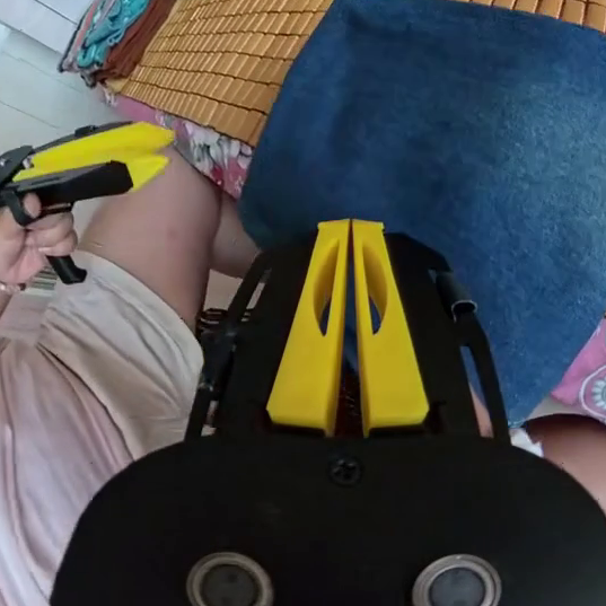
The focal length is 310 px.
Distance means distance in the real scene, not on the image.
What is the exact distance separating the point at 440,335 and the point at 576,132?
0.513ft

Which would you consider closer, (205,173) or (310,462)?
(310,462)

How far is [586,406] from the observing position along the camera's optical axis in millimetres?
187

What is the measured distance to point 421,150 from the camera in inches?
6.87

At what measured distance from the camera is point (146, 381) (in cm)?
30.0

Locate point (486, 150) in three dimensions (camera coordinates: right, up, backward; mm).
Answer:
(107, 84, -146)

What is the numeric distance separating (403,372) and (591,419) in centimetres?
26.6

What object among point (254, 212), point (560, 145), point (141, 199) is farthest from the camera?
point (141, 199)

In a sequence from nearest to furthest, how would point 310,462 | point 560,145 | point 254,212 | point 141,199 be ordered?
point 310,462 < point 560,145 < point 254,212 < point 141,199

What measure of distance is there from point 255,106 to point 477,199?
0.298 metres

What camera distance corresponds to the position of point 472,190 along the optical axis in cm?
15.6

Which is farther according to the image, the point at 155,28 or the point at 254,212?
the point at 155,28

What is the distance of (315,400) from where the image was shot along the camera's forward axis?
6.9 centimetres

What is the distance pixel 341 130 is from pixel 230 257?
36.7cm

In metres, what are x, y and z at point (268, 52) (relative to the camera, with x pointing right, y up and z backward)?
(-0.058, 0.324, -0.329)

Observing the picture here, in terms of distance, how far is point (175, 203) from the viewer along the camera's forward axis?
1.360 feet

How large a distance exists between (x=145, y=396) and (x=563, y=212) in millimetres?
364

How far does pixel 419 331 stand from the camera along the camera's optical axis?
7.6 centimetres

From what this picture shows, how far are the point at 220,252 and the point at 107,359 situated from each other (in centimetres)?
28.4

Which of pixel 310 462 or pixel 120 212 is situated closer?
pixel 310 462

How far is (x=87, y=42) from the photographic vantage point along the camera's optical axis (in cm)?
44.8

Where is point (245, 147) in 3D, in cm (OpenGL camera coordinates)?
(-7.3, 17.9, -33.8)

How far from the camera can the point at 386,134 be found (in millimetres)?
190
